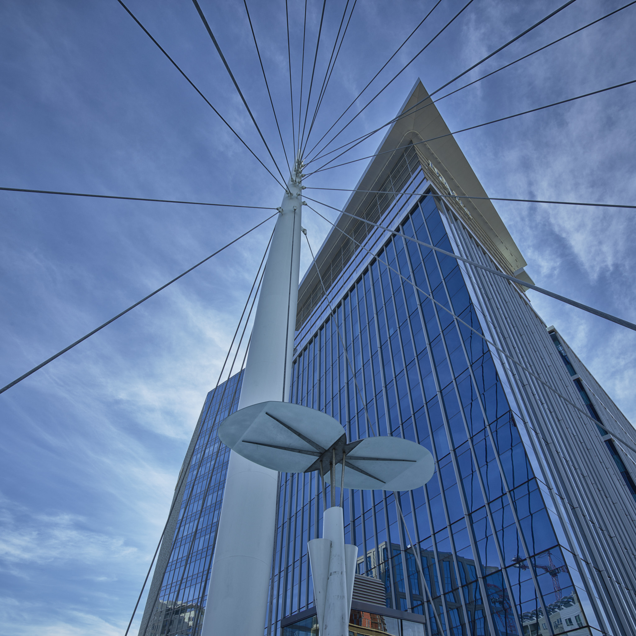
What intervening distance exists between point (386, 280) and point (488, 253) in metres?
10.1

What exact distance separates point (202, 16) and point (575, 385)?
42.5 meters

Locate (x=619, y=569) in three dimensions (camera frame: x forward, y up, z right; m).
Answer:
(16.94, -8.86, 10.62)

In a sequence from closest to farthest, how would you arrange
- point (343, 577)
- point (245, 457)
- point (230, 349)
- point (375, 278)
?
point (343, 577) → point (245, 457) → point (230, 349) → point (375, 278)

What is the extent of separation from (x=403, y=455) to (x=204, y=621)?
121 inches

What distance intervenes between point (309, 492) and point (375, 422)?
864 centimetres

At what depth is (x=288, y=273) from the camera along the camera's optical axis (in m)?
8.33

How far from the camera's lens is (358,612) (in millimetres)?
12211

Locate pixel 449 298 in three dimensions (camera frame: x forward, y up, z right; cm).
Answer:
(2464, 98, 676)

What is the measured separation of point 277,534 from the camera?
35.3 m

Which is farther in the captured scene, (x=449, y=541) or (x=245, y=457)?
(x=449, y=541)

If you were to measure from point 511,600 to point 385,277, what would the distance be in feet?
70.2

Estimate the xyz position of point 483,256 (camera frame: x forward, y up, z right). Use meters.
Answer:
(35.62, 4.52, 12.31)

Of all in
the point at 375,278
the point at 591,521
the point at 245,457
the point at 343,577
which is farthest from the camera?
the point at 375,278

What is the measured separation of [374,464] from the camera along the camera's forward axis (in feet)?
21.2

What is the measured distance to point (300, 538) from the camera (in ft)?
102

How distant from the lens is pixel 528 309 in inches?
1465

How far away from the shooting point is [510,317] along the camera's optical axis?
28250 millimetres

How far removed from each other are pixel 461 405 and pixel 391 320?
32.4 ft

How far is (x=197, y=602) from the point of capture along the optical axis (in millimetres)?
47531

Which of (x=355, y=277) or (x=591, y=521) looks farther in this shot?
(x=355, y=277)

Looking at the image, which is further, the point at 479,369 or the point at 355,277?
the point at 355,277

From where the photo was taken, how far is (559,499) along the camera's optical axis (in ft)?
54.5
